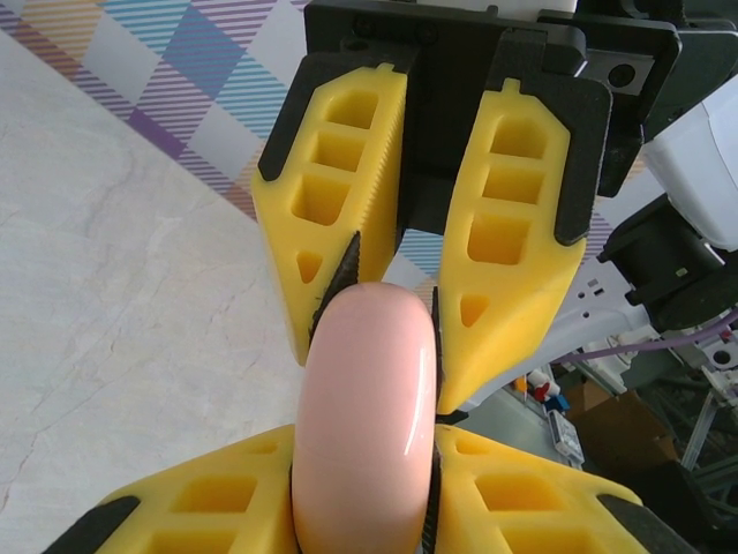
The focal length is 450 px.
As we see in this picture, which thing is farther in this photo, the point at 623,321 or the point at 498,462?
the point at 623,321

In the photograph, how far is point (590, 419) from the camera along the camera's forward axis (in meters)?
3.14

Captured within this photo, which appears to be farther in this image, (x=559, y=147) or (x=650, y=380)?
(x=650, y=380)

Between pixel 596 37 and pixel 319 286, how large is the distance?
0.10 meters

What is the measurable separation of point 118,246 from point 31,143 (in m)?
0.15

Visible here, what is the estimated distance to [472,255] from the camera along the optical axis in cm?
9.1

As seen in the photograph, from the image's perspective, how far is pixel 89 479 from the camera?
0.34 meters

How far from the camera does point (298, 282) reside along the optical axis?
0.08 meters

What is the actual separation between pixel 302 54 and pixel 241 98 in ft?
0.36

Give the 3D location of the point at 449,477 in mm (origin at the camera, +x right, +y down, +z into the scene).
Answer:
(13, 29, 66)

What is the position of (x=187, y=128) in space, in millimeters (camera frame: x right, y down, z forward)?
(-266, -228, 685)

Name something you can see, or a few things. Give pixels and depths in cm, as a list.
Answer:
- charging case [363,346]: 6.4 cm

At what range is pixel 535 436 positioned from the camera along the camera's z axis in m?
0.85

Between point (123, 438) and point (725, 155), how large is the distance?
0.47 metres

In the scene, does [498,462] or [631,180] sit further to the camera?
[631,180]

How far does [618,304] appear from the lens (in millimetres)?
379

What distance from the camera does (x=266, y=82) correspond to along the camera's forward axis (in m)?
0.64

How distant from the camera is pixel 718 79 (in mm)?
184
